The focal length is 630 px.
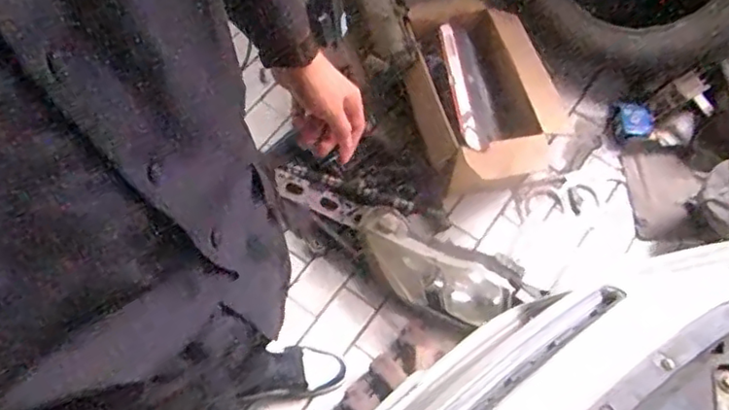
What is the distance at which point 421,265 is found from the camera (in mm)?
1383

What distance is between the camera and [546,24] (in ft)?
5.838

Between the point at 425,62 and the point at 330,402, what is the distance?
815 mm

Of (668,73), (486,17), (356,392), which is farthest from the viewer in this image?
(668,73)

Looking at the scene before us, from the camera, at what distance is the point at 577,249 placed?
5.140ft

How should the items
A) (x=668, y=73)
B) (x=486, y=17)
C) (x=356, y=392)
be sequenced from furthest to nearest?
1. (x=668, y=73)
2. (x=486, y=17)
3. (x=356, y=392)

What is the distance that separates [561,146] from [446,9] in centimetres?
46.3

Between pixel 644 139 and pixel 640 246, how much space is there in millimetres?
293

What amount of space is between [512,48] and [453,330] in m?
0.686

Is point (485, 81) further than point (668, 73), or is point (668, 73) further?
point (668, 73)

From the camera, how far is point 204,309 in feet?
1.477

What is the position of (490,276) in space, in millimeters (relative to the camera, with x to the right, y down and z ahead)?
(264, 150, 1326)

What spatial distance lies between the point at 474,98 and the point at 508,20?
0.224 m

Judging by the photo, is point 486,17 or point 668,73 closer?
point 486,17

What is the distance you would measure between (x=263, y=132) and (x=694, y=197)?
1119 millimetres

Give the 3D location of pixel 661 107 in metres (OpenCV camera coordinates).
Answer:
(0.803, -0.264, 1.709)

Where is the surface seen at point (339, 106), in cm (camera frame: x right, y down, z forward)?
(-2.7, -10.9, 69.9)

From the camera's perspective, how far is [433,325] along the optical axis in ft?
4.752

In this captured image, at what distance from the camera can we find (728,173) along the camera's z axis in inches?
55.76

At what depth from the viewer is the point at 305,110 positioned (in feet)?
2.321

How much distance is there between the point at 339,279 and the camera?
151.7cm

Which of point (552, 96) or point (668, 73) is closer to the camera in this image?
point (552, 96)

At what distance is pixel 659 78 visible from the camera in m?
1.737
